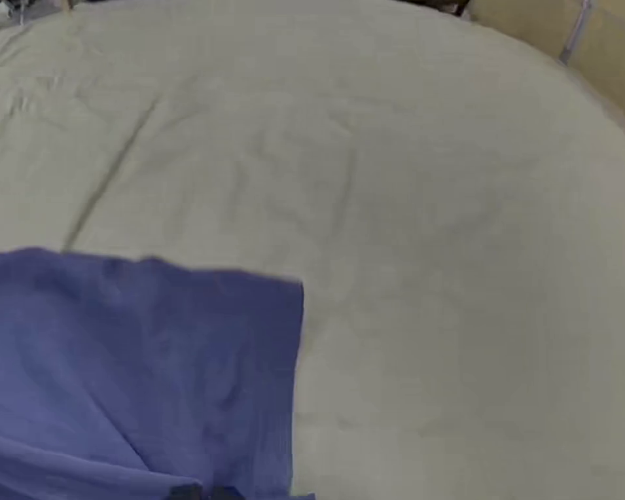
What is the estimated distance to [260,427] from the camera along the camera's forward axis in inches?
5.88

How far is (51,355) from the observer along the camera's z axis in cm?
14.5

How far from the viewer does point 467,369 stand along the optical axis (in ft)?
0.619

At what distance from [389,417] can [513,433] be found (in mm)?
74

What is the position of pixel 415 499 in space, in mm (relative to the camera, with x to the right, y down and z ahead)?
(54, 107, 141)

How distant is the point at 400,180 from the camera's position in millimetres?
287

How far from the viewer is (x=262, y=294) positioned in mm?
197

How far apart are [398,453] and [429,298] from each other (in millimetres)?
93

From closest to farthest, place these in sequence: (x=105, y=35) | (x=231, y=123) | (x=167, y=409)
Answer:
(x=167, y=409), (x=231, y=123), (x=105, y=35)

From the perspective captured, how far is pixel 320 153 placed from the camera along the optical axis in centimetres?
29.7

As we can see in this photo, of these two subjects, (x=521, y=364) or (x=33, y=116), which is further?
(x=33, y=116)

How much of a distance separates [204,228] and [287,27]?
0.486 metres

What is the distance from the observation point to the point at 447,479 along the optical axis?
0.148 meters

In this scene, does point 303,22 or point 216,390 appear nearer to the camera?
point 216,390

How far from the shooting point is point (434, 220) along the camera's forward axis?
26.2 cm

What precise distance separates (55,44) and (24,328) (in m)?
0.658

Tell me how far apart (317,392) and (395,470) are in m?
0.053

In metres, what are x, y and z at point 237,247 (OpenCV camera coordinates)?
(-0.044, -0.002, 0.221)

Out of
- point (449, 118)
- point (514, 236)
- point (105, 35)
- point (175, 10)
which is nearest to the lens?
point (514, 236)

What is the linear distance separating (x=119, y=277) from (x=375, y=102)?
1.020ft

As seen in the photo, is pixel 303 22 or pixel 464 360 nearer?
pixel 464 360

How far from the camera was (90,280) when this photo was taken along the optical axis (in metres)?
0.180

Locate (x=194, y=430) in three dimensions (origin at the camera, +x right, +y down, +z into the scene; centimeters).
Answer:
(-4.8, 7.6, 13.9)
